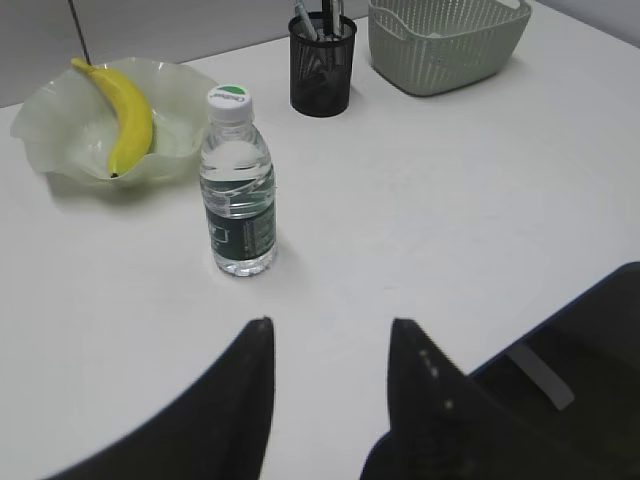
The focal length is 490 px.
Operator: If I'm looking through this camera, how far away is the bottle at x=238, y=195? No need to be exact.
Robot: 37 centimetres
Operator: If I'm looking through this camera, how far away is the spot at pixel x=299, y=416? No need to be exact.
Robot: 36 centimetres
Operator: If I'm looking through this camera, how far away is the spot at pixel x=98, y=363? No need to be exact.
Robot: 38 centimetres
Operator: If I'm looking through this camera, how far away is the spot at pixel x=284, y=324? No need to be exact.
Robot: 41 centimetres
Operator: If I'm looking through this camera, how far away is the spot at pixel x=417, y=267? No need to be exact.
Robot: 46 centimetres
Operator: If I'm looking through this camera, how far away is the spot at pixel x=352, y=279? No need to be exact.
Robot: 45 centimetres
